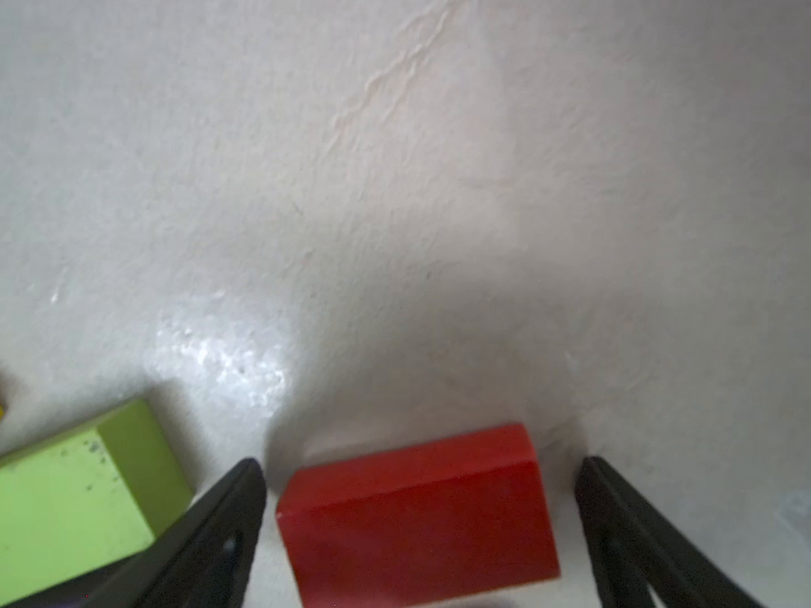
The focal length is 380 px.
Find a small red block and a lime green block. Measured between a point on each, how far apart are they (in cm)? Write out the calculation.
Small red block: at (421, 524), depth: about 8.6 cm
Lime green block: at (80, 499), depth: about 8.8 cm
Gap across the image: about 7.9 cm
Depth gap = 8.8 - 8.6 = 0.2 cm
Straight-line distance = sqrt(gap across the image^2 + depth gap^2) = sqrt(7.9^2 + 0.2^2) = 7.9 cm
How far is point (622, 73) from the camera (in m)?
0.084
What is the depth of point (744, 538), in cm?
10.1
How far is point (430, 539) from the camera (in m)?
0.086
